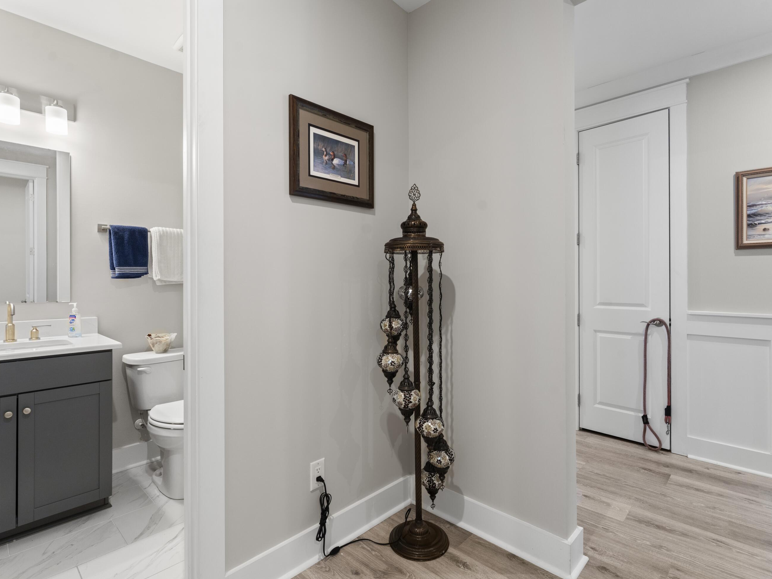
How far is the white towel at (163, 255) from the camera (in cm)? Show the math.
Opposite edges: (165, 227), (165, 284)
Real size ≈ 39.0 cm
Size in the image = 284 - 227 = 57 px
Focal length ≈ 370 px
Distance = focal length * real size / size in the image = 370 * 39.0 / 57 = 253.2 cm
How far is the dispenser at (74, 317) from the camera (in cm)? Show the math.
Opposite edges: (75, 302), (74, 337)
Real size ≈ 20.9 cm
Size in the image = sqrt((75 - 74)^2 + (337 - 302)^2) = 35 px
Distance = focal length * real size / size in the image = 370 * 20.9 / 35 = 220.9 cm
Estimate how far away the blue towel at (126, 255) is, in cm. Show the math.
Opposite edges: (128, 226), (128, 278)
Real size ≈ 33.3 cm
Size in the image = 278 - 226 = 52 px
Distance = focal length * real size / size in the image = 370 * 33.3 / 52 = 236.9 cm
